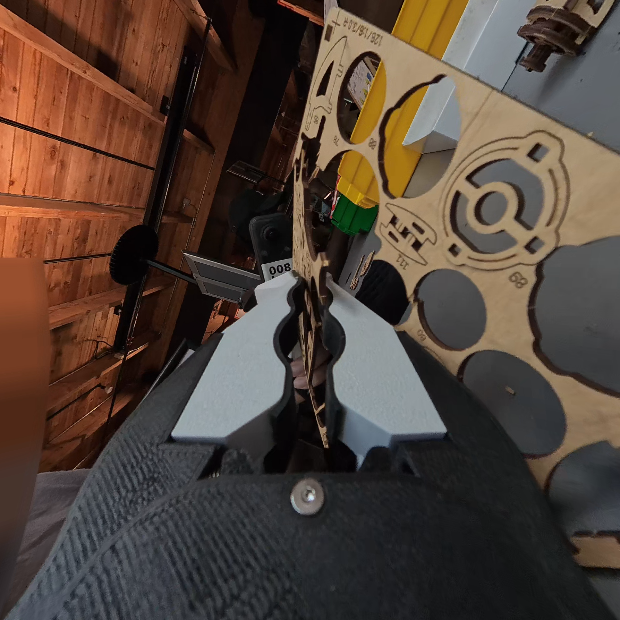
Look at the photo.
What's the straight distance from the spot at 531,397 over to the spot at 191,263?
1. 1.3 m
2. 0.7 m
2

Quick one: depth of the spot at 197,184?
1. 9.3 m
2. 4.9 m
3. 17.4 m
2

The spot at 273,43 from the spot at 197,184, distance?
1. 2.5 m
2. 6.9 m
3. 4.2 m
1

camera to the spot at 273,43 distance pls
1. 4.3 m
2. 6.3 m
1

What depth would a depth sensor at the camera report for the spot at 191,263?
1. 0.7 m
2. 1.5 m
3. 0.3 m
1

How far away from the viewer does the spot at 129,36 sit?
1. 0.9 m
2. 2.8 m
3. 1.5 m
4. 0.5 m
2

